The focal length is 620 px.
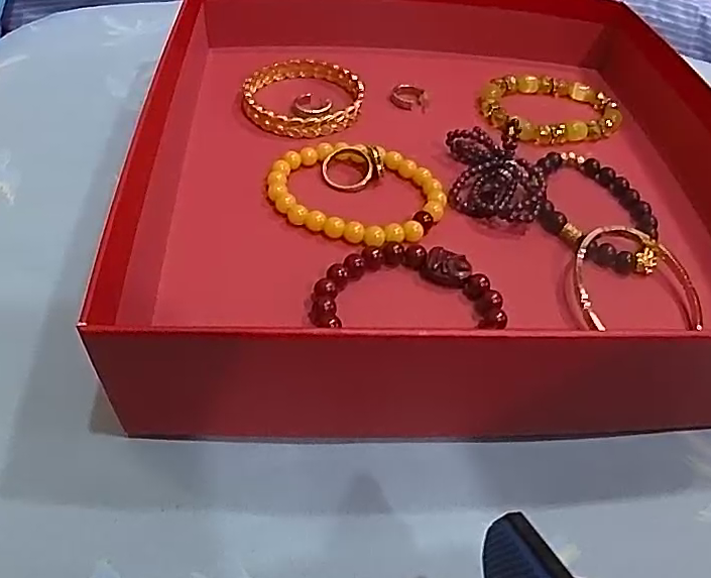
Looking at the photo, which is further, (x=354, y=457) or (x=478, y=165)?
(x=478, y=165)

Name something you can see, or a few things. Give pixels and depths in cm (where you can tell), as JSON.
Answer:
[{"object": "thin gold bangle", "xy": [634, 281]}, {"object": "red box", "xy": [478, 382], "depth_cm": 14.8}, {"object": "gold chain bracelet", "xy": [304, 95]}, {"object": "amber bead bracelet", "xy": [554, 110]}, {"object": "dark beaded ornament", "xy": [498, 181], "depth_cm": 24.3}, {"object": "yellow bead bracelet", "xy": [352, 196]}]

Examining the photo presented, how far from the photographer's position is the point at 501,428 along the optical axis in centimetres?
16.7

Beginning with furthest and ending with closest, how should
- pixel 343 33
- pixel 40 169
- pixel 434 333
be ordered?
pixel 343 33 → pixel 40 169 → pixel 434 333

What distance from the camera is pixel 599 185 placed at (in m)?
0.26

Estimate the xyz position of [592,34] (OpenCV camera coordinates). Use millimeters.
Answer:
(144, -148, 325)

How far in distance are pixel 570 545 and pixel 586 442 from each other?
34mm

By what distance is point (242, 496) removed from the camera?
0.510 feet

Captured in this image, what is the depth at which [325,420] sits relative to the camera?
158 millimetres

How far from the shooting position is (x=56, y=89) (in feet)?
0.95

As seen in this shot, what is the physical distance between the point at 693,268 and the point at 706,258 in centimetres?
1.3

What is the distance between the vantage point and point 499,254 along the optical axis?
0.23m

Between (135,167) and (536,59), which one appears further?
(536,59)

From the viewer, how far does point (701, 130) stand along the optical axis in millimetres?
252

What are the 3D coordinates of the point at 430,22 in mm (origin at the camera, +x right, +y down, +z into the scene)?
(46, -145, 318)

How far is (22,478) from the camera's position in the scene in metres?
0.15

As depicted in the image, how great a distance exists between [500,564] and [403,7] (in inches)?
11.33
